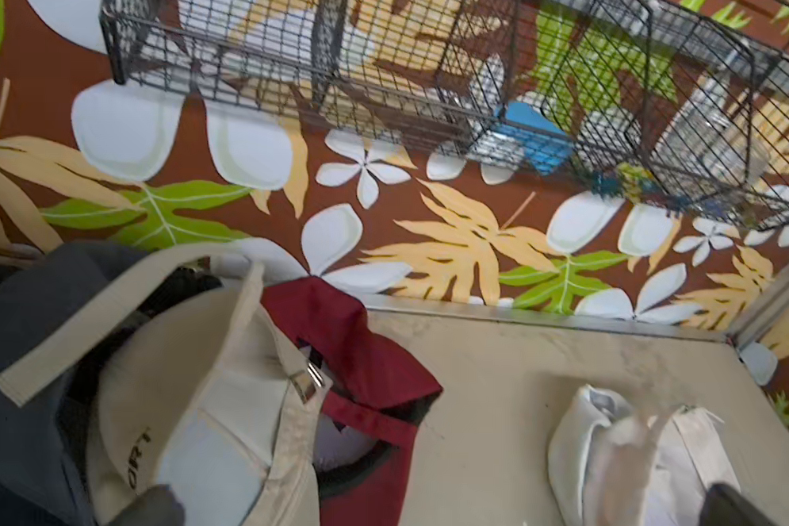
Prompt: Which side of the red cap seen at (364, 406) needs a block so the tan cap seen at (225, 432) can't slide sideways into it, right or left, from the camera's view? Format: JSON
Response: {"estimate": "left"}

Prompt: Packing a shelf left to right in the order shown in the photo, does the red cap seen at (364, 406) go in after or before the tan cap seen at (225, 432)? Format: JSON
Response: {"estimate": "after"}

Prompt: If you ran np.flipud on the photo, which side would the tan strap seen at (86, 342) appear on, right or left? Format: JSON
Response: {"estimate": "left"}

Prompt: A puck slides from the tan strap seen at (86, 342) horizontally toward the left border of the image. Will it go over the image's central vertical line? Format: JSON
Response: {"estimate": "no"}

